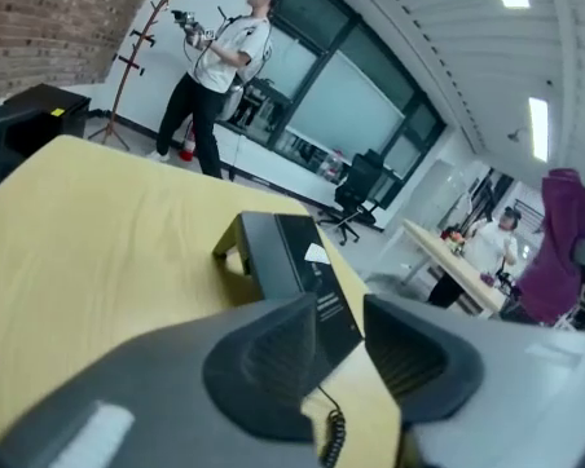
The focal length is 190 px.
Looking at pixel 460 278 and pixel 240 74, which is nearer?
pixel 460 278

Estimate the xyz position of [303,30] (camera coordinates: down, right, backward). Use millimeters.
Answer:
(-2359, -18, -1565)

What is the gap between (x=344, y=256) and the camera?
6.852 feet

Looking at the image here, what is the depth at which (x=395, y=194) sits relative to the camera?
3.43 m

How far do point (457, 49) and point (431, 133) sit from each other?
1.76 m

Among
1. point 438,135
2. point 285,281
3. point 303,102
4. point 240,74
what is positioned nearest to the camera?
point 285,281

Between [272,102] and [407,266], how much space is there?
2.96m

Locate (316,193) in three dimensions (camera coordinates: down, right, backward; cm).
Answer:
(-61.0, 34.8, -286.3)

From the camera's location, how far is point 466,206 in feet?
11.26

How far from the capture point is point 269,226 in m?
0.23

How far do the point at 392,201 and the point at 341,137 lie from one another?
5.880 ft

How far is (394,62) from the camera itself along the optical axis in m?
1.89

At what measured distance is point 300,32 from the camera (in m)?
1.56

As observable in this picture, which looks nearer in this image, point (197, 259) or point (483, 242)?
point (197, 259)

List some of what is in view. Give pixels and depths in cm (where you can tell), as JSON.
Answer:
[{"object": "telephone", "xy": [294, 256], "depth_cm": 23.2}, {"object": "cord", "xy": [337, 440]}]

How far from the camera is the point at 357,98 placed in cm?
219.6

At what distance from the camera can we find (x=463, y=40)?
0.94 m

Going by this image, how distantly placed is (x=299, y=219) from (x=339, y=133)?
8.852 feet
